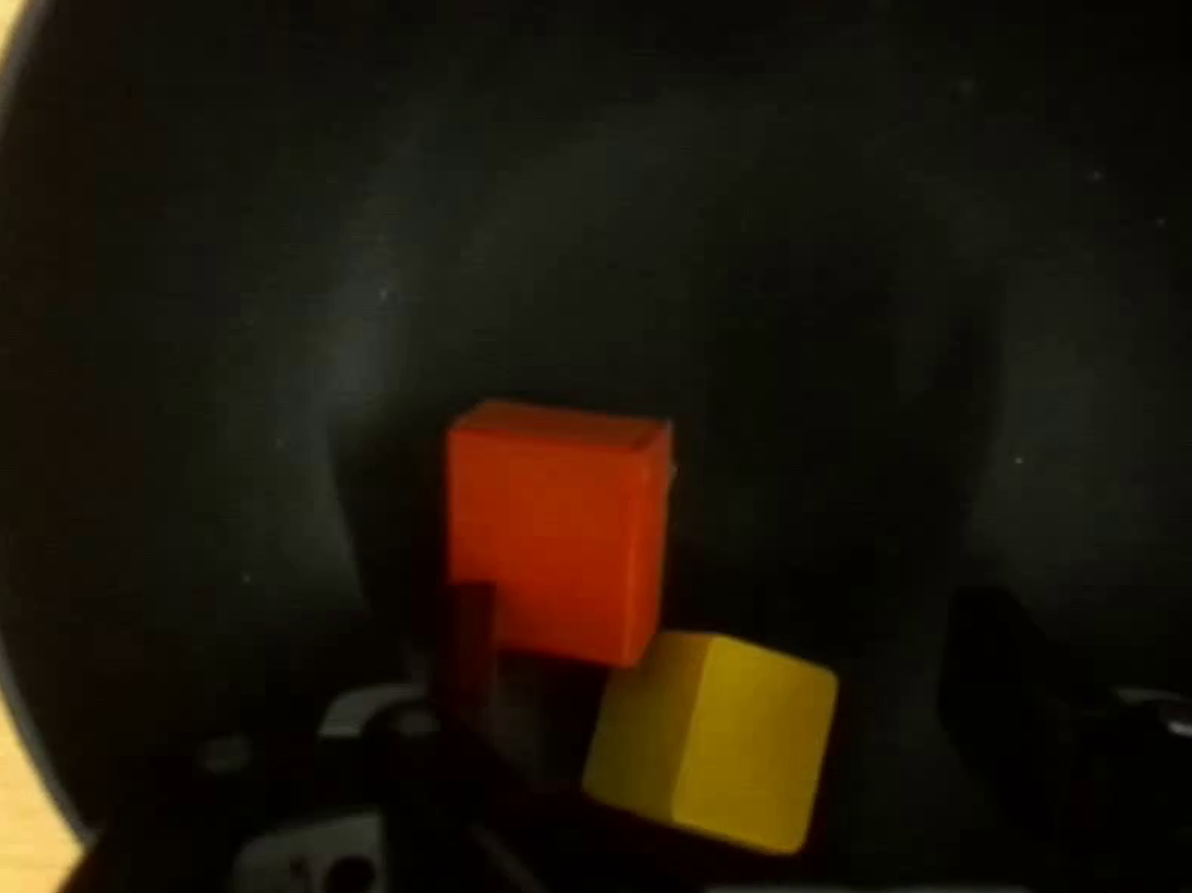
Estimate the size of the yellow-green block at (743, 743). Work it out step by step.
True span ≈ 3.2 cm
Endpoints: (602, 705), (820, 764)
Span in pixels = √((820 − 602)² + (764 − 705)²) = 226 px
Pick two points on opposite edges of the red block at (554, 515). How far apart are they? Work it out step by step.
True span ≈ 3.4 cm
Endpoints: (542, 652), (564, 410)
Span in pixels = √((564 − 542)² + (652 − 410)²) = 243 px
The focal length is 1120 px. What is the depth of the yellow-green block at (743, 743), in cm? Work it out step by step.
Distance = focal length × true span ÷ span in pixels = 1120 × 3.2 ÷ 226 = 15.9 cm
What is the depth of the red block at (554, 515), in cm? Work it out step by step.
Distance = focal length × true span ÷ span in pixels = 1120 × 3.4 ÷ 243 = 15.7 cm
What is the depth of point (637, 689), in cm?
16.1
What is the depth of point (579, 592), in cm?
15.0
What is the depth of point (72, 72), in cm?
10.0
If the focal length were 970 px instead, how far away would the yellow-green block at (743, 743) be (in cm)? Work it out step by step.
Distance = focal length × true span ÷ span in pixels = 970 × 3.2 ÷ 226 = 13.7 cm
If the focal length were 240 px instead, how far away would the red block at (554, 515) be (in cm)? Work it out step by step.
Distance = focal length × true span ÷ span in pixels = 240 × 3.4 ÷ 243 = 3.4 cm
